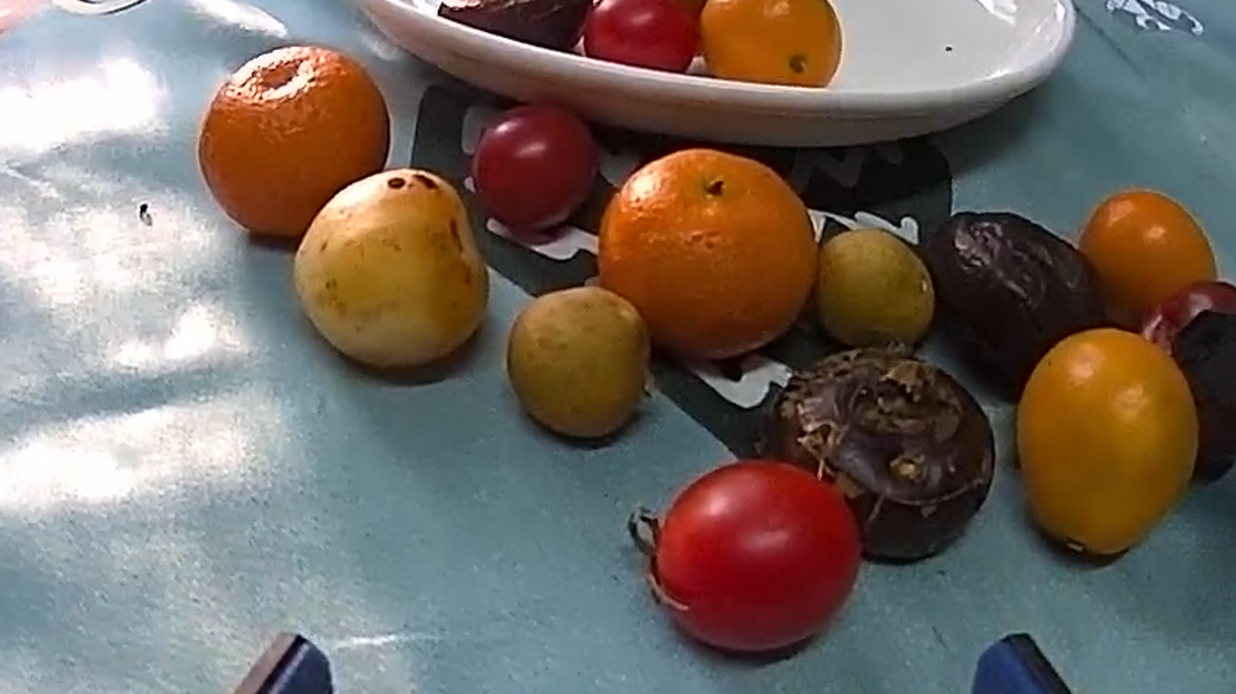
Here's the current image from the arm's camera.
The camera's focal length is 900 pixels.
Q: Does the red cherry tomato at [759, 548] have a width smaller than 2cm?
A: no
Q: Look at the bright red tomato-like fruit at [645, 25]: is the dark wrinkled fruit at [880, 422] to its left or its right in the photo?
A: right
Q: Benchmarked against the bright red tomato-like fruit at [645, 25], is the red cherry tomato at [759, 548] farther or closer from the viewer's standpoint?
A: closer
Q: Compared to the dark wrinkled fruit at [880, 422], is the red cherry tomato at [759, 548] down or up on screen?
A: down
